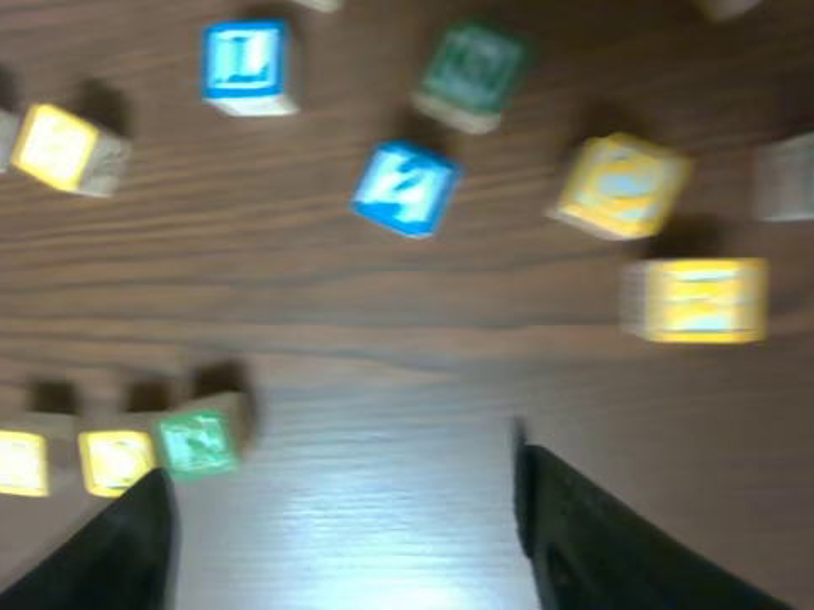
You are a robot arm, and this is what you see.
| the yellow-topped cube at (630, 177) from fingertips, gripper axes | 11 centimetres right, 3 centimetres up, 13 centimetres forward |
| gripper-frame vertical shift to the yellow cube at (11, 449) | 10 centimetres down |
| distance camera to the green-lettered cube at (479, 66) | 20 centimetres |
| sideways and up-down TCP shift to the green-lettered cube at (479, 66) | 5 centimetres right, 7 centimetres up |
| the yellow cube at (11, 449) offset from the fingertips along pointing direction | 13 centimetres |
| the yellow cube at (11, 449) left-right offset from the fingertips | 15 centimetres left |
